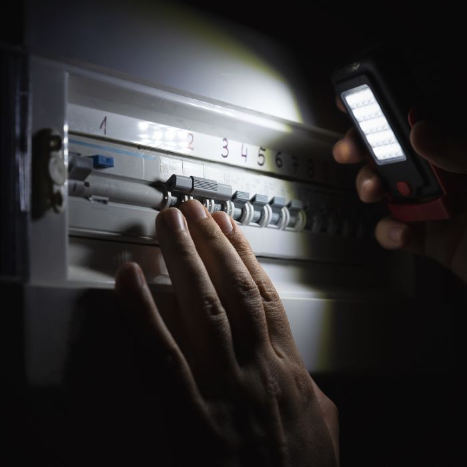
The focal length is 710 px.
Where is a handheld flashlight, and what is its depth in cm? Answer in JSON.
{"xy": [390, 135], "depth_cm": 54.5}
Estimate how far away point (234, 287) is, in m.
0.462
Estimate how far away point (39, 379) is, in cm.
41.0
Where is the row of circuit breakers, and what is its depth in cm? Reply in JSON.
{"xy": [209, 197], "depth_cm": 51.2}
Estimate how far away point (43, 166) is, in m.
0.422
